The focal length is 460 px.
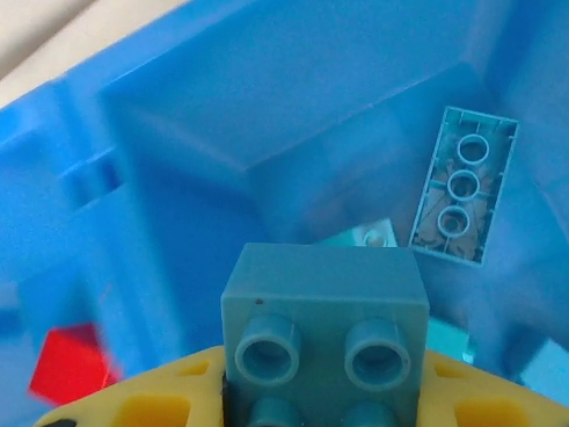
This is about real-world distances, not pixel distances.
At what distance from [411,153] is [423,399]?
162mm

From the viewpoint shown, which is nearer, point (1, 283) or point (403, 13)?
point (403, 13)

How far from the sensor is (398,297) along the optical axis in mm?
68

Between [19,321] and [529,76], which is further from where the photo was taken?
[19,321]

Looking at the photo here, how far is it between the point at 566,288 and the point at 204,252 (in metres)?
0.155

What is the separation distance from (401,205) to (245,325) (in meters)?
0.157

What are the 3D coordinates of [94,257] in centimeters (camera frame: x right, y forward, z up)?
(-5.4, 13.3, -1.2)

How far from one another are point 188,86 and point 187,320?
0.244 ft

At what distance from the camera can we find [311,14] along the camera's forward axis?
0.139 metres

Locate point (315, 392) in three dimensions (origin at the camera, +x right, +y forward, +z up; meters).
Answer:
(0.005, 0.073, -0.029)

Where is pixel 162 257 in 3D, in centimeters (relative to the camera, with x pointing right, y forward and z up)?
(-3.4, 13.1, -1.2)

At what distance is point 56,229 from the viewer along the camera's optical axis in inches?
8.39

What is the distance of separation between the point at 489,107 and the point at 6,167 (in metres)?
0.196

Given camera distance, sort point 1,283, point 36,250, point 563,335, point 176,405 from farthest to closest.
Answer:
1. point 1,283
2. point 36,250
3. point 563,335
4. point 176,405

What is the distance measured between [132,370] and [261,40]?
10.3 cm

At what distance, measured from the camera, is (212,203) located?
7.20 inches

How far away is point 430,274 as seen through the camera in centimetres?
20.7

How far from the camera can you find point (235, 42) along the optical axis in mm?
139

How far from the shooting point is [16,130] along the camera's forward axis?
0.145 m

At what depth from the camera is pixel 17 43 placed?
0.937 feet

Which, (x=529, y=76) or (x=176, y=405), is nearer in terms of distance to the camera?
(x=176, y=405)

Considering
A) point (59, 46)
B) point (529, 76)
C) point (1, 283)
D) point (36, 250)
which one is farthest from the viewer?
point (59, 46)

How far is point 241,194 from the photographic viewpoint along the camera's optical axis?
222 millimetres
